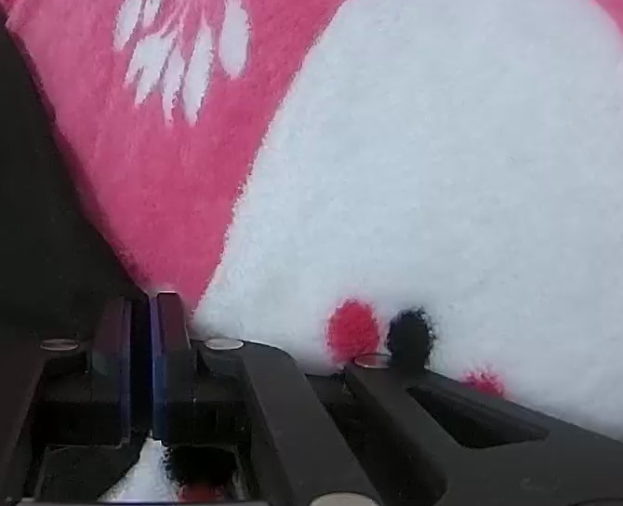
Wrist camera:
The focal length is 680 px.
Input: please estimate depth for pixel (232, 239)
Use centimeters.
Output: 14 cm
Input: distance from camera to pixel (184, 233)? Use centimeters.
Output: 15 cm
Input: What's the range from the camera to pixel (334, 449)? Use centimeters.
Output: 7 cm
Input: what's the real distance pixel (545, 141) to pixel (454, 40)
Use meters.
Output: 0.03 m
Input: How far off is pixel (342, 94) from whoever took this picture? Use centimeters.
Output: 13 cm
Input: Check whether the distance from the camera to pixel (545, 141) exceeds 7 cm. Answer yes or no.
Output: yes
